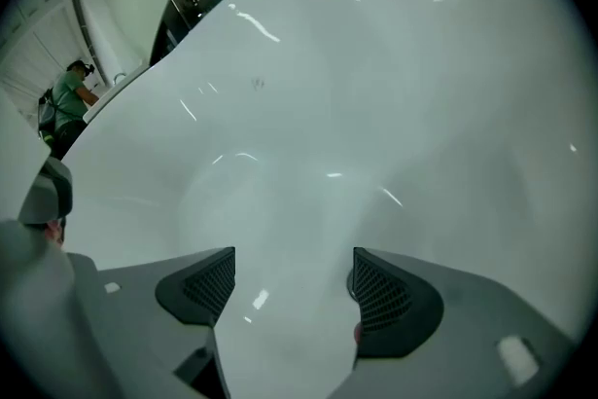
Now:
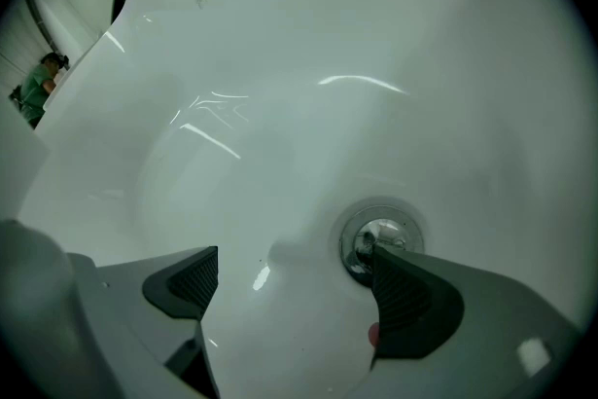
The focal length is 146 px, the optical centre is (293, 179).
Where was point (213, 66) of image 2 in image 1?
[260, 134]
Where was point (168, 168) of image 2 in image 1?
[216, 208]
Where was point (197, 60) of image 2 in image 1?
[246, 125]
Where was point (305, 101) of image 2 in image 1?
[332, 183]
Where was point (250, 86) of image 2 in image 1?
[290, 158]
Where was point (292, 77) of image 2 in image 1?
[323, 162]
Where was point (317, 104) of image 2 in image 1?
[340, 187]
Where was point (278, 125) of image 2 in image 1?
[312, 196]
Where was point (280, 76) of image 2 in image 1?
[315, 159]
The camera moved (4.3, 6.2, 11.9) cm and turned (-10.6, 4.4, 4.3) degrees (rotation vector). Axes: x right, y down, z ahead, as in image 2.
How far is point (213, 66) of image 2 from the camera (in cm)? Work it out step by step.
Match in image 1: (260, 134)
Lens distortion: too large to triangulate
Depth by eye ≈ 27.0 cm
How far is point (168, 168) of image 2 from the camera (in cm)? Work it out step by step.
Match in image 1: (216, 208)
Lens distortion: too large to triangulate
Depth by eye ≈ 31.3 cm
